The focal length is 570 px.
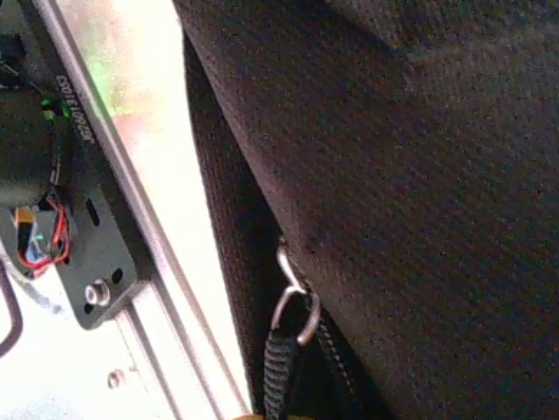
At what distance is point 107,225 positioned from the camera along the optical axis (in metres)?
0.274

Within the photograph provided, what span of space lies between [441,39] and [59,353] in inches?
11.87

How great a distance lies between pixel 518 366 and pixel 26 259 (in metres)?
0.290

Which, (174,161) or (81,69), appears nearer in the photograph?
(174,161)

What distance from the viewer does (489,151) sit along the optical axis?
0.400 feet

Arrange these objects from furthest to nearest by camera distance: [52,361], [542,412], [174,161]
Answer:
1. [52,361]
2. [174,161]
3. [542,412]

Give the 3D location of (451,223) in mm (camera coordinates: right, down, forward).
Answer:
(37, 3, 121)

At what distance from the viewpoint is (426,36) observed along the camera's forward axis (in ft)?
0.418

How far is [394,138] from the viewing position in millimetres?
125

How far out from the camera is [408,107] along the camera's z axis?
0.417ft

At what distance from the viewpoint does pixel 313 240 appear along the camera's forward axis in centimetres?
12.1

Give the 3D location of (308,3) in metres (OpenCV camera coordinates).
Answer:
(0.006, -0.046, 0.129)

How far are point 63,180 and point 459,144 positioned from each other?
22.4 centimetres

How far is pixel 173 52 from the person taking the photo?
0.245 meters

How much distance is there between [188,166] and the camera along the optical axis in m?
0.246

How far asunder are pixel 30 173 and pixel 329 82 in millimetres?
203

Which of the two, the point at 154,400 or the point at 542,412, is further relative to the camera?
the point at 154,400

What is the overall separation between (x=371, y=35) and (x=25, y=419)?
0.373 metres

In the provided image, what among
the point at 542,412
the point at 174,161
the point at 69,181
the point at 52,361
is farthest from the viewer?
the point at 52,361

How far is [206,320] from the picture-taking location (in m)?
0.247

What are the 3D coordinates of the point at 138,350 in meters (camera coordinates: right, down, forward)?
(-0.072, 0.071, 0.284)

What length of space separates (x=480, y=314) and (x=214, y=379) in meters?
0.156

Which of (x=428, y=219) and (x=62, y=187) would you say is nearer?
(x=428, y=219)
